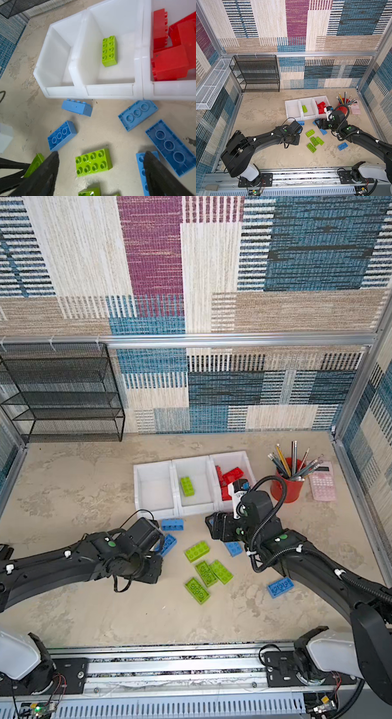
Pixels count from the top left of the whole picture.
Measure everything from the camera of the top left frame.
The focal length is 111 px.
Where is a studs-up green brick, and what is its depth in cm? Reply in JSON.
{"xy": [93, 162], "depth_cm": 19.4}
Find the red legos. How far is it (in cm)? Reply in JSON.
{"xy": [184, 50], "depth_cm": 14.5}
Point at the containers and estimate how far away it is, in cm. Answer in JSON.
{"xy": [109, 92], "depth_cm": 20.2}
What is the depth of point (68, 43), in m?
0.34
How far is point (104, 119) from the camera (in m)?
0.23
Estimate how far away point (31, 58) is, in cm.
45.9
